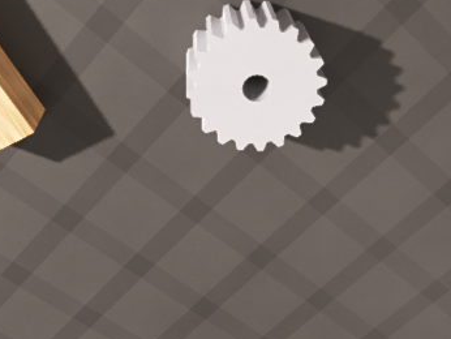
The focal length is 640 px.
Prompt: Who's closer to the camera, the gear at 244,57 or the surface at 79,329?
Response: gear at 244,57

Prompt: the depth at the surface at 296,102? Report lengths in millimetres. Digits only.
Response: 200

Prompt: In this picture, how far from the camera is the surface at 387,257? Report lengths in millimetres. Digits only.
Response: 259

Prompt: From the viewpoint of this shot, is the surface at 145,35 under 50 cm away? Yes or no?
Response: Yes

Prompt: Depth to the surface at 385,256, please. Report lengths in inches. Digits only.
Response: 10.2

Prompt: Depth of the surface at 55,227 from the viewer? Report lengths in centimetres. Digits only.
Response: 24.5

